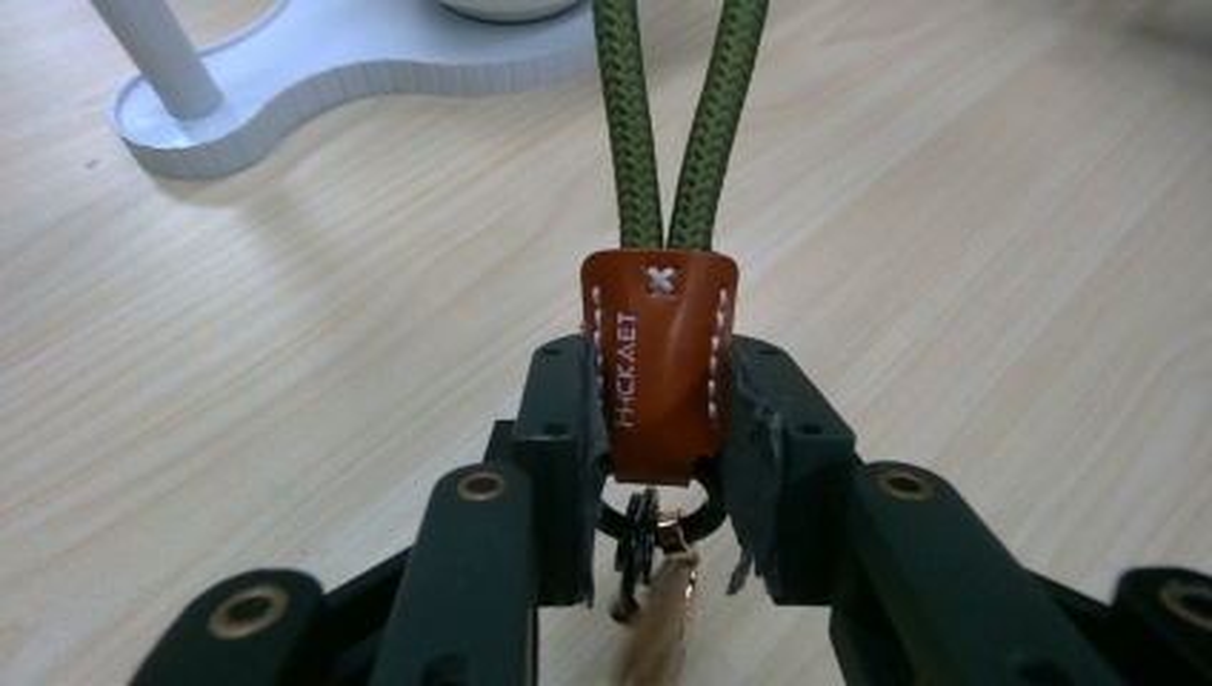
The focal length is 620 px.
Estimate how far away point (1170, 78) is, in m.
0.286
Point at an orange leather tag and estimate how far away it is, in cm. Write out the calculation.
Position in the image: (658, 292)
Edges: (658, 250), (658, 481)
Apparent span = 481 − 250 = 231 px
Physical span ≈ 3.7 cm
Depth = focal length × physical span ÷ apparent span = 620 × 3.7 ÷ 231 = 9.9 cm
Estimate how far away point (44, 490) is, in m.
0.170
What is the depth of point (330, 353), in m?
0.196
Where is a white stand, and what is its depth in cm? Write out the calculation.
Position in the image: (204, 112)
Edges: (121, 90), (521, 90)
Apparent span = 521 − 121 = 400 px
Physical span ≈ 15.3 cm
Depth = focal length × physical span ÷ apparent span = 620 × 15.3 ÷ 400 = 23.7 cm
